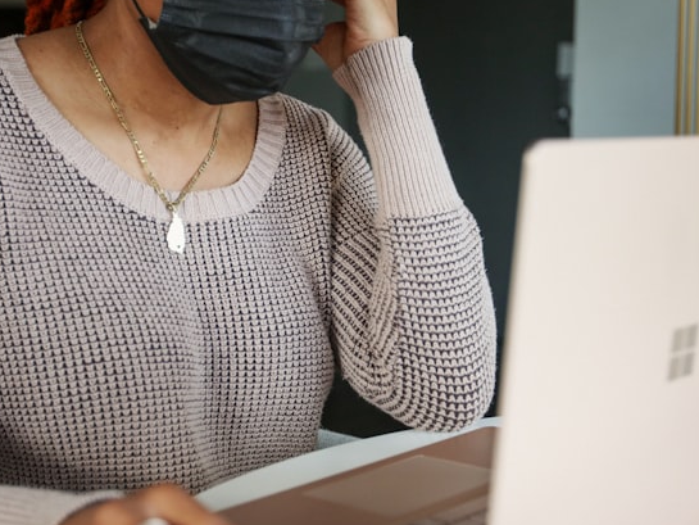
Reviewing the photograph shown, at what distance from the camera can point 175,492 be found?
0.54 m

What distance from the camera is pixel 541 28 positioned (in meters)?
3.58

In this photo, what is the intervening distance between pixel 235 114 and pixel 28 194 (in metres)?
0.28

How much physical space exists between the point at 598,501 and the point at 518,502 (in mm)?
83

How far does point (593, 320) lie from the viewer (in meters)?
0.53

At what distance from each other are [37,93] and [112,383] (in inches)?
10.8

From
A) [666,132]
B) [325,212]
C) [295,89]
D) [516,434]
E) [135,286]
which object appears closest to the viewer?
[516,434]

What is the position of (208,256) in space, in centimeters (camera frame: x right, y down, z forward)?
(-13, -1, 103)

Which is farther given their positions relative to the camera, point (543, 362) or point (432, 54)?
point (432, 54)

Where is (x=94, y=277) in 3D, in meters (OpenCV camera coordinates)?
(-0.22, 0.01, 0.95)

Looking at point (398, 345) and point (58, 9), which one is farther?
point (58, 9)

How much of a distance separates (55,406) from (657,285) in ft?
1.82

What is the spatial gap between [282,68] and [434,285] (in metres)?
0.24

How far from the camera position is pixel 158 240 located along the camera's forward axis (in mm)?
1005

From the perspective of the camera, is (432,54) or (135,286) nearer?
(135,286)

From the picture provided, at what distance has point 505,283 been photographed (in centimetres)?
339

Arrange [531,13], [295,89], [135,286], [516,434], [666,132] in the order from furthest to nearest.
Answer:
1. [295,89]
2. [531,13]
3. [666,132]
4. [135,286]
5. [516,434]

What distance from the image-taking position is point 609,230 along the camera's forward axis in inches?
20.4

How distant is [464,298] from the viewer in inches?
40.6

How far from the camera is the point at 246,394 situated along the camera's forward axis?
1.04 metres

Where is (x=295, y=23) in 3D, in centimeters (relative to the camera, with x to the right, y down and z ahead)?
(-5, -22, 102)

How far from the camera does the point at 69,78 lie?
105 centimetres

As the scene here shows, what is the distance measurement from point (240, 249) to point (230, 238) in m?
0.01
